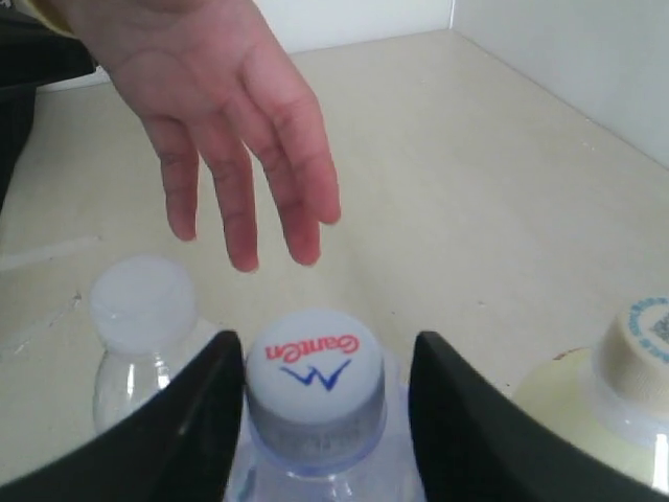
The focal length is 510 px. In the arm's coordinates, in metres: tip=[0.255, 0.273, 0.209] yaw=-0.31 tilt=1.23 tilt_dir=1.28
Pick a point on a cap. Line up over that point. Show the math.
Cap: pixel (315, 382)
Spot straight below the gripper: (330, 367)
Error right in the picture ≈ -0.003 m
Error up in the picture ≈ -0.006 m
Picture right, in the arm's axes = (cos(yaw), sin(yaw)) = (cos(-0.31), sin(-0.31)) = (0.952, -0.305)
Picture up, in the arm's axes = (-sin(yaw), cos(yaw)) = (0.305, 0.952)
Move = error right × picture right + error up × picture up = -0.003 × (0.952, -0.305) + (-0.006) × (0.305, 0.952) = (-0.005, -0.005) m
New position = tip + move = (0.255, 0.273) + (-0.005, -0.005) = (0.250, 0.268) m
Distance to move = √((-0.005)² + (-0.005)²) = 0.007 m
Lined up before the move (within 0.02 m)? 0.007 < 0.02, so yes
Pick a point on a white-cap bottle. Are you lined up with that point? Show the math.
White-cap bottle: pixel (141, 303)
Spot straight below the gripper: (330, 367)
Error right in the picture ≈ -0.062 m
Error up in the picture ≈ 0.041 m
Picture right, in the arm's axes = (cos(yaw), sin(yaw)) = (cos(-0.31), sin(-0.31)) = (0.952, -0.305)
Picture up, in the arm's axes = (-sin(yaw), cos(yaw)) = (0.305, 0.952)
Move = error right × picture right + error up × picture up = -0.062 × (0.952, -0.305) + 0.041 × (0.305, 0.952) = (-0.047, 0.058) m
New position = tip + move = (0.255, 0.273) + (-0.047, 0.058) = (0.208, 0.331) m
Distance to move = √((-0.047)² + 0.058²) = 0.075 m
Lined up (within 0.02 m)? 0.075 ≥ 0.02, so no
